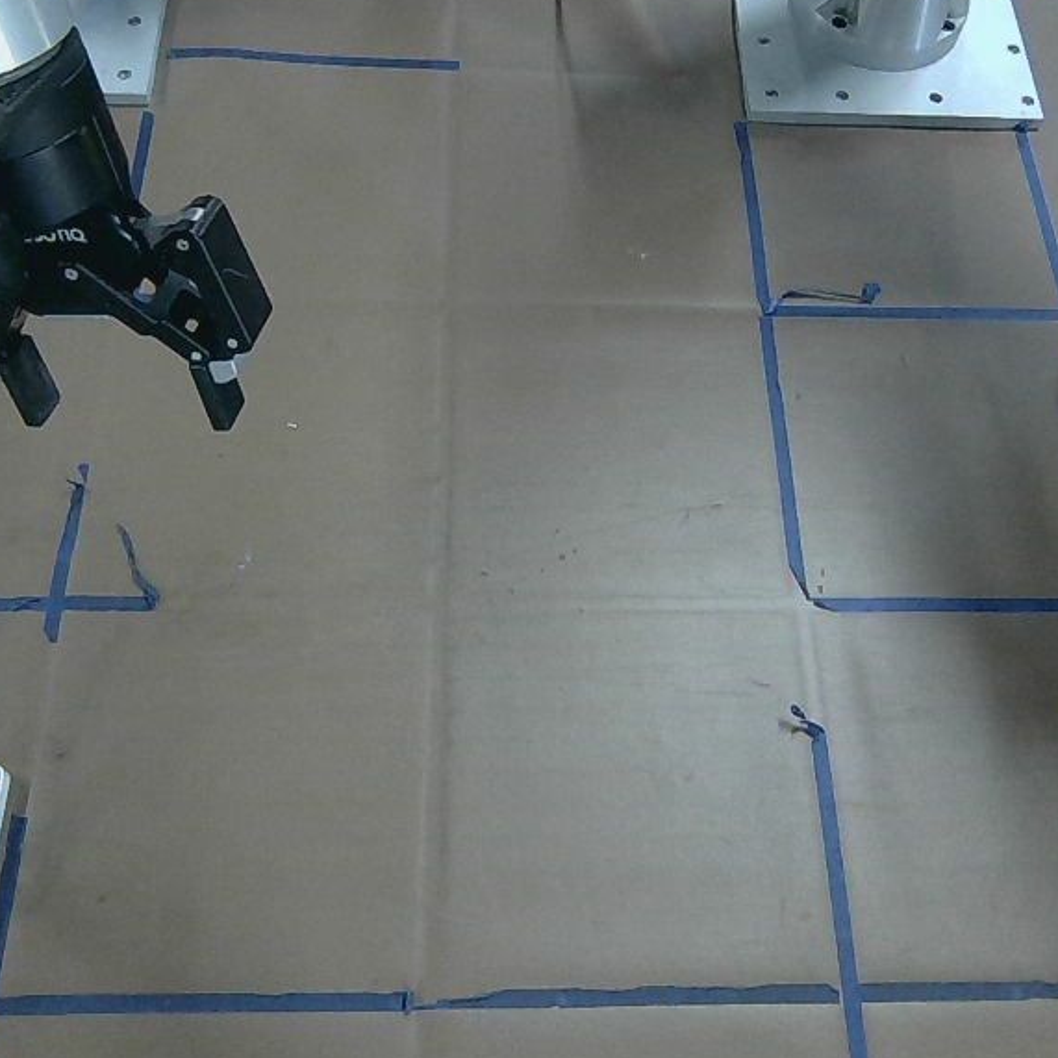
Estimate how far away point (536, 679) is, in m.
0.832
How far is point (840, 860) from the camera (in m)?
0.783
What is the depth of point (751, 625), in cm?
85.7
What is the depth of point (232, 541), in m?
0.867
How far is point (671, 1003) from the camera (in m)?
0.741
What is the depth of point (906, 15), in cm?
106.7
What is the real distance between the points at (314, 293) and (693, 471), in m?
0.314
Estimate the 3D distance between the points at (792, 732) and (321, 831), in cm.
29.9
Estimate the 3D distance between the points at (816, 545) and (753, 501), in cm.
5.3
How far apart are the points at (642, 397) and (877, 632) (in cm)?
23.3
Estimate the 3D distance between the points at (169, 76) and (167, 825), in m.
0.613
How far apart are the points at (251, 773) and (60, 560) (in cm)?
19.8
